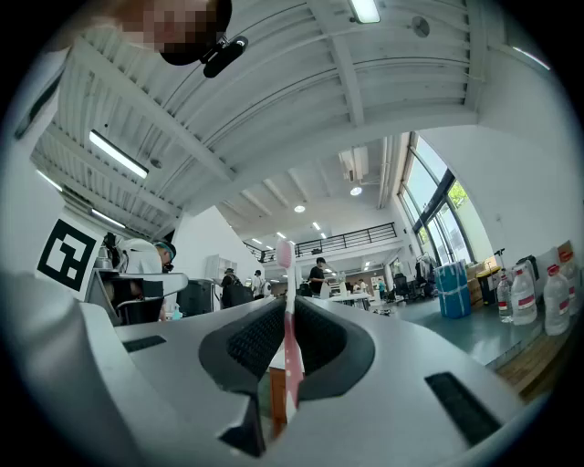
Operator: What is the depth value of point 412,250? Answer in a sentence.
Robot: It's roughly 4.13 m from the lens.
Operator: Determine the distance from point 356,174 to point 261,122. Answer in a sentence.
Robot: My estimate is 4.64 m.
Operator: I'm trying to figure out how much farther back point 343,224 is than point 185,154. Any idea? Tell me briefly.
Robot: Just about 4.81 m.
Operator: farther from camera: point 210,166 or point 189,175? Answer in a sentence.
Robot: Point 189,175 is the more distant one.
Operator: Could you tell me how far apart point 189,175 and point 210,166 really are? Tell me briefly.
Robot: Best guess: 0.64 m.
